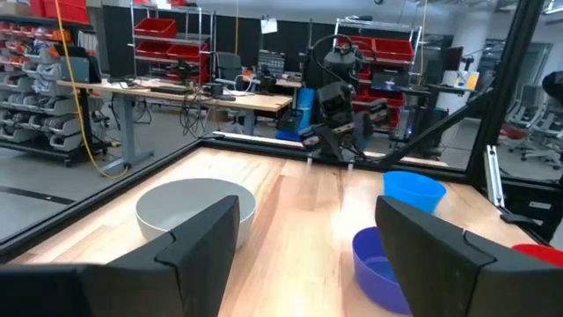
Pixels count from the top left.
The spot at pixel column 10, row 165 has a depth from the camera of 8 feet.
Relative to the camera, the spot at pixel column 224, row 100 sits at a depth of 7 feet.
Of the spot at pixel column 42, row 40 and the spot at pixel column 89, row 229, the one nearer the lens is the spot at pixel column 89, row 229.
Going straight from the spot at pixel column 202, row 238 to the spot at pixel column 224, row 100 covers 7 feet.
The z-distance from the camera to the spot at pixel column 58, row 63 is 8 feet.
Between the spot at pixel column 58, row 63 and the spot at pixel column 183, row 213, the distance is 9 feet.
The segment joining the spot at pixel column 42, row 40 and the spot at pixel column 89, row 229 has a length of 10 feet.
